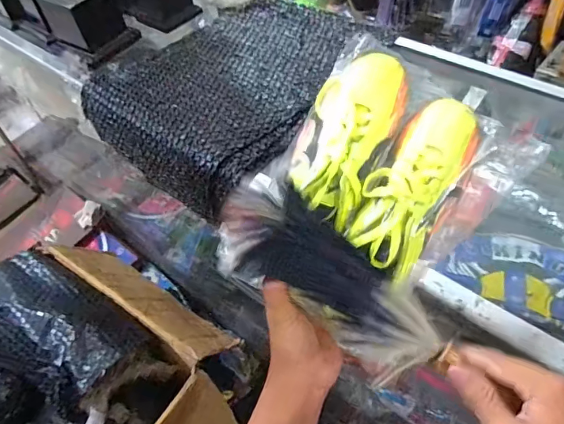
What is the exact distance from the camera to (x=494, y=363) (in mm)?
354

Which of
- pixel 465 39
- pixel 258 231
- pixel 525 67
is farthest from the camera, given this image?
pixel 465 39

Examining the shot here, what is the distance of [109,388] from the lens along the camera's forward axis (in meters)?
0.720

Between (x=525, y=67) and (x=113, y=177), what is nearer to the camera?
(x=113, y=177)

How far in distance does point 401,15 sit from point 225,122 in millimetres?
1728

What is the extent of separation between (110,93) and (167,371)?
0.485 m

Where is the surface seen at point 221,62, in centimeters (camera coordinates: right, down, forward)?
(-10.6, -26.4, 80.2)

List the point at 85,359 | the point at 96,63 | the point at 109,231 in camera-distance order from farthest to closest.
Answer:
the point at 109,231, the point at 96,63, the point at 85,359

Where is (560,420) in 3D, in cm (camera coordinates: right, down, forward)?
(19.1, 14.3, 31.1)

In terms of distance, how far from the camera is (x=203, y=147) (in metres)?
0.662

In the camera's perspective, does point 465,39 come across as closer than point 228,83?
No

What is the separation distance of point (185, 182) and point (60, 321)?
1.009 feet

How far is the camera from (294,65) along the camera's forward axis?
2.566ft

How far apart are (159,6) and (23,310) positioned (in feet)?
2.034

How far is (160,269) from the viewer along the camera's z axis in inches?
53.17

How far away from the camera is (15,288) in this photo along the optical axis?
77.1 centimetres

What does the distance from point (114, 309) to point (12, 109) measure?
134.9cm

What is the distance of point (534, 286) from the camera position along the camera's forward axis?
21.97 inches

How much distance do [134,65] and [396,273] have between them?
653 mm

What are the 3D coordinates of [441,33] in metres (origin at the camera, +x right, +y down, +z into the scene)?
(0.760, -0.848, 2.161)

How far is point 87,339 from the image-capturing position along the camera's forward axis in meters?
0.704

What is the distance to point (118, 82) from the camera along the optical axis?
0.791 metres

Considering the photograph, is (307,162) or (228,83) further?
(228,83)
